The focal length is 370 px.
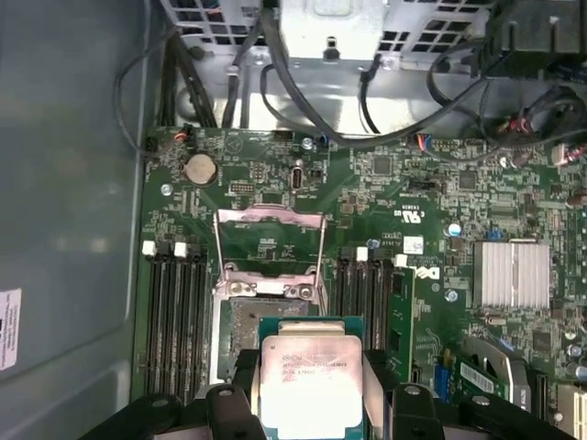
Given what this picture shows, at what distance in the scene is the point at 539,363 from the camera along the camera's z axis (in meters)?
0.239

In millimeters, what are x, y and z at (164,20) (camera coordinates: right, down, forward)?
(-89, -143, 253)

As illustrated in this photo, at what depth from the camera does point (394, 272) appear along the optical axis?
0.229 metres

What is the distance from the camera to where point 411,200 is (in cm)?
24.6

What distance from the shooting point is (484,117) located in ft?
0.824

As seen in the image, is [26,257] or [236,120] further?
[236,120]

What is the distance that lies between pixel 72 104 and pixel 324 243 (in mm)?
162

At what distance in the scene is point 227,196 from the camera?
24.8 centimetres

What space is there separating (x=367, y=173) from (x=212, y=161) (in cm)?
10.5

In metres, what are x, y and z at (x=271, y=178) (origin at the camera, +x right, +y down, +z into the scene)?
(-0.013, -0.031, 0.248)

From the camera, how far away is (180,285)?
24.2cm

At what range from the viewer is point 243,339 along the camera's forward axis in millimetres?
239

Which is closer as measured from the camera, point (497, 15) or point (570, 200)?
point (497, 15)

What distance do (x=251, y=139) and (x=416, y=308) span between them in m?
0.159

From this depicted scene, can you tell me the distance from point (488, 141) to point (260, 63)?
0.169 meters

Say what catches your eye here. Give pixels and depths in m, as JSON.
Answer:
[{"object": "cpu cover", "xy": [268, 214], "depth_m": 0.246}]

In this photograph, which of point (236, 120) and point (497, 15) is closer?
point (497, 15)

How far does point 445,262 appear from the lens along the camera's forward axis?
243 mm
